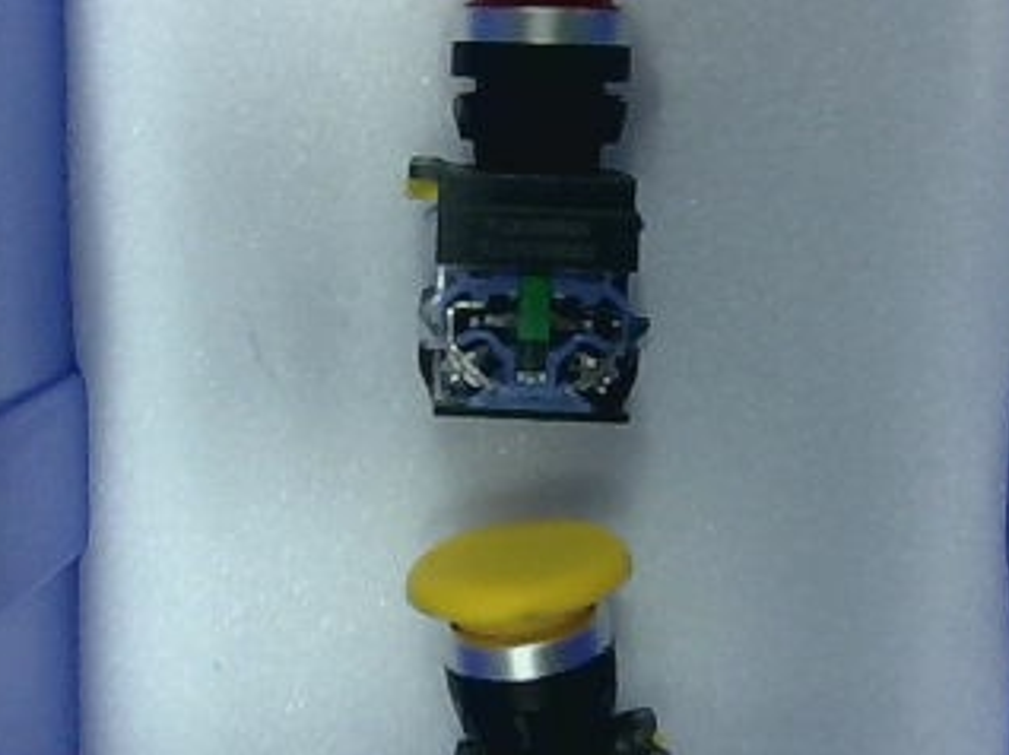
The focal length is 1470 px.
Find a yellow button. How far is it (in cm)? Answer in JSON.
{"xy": [525, 582], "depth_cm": 24.3}
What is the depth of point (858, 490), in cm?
26.6
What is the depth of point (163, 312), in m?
0.265
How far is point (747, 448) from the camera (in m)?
0.266
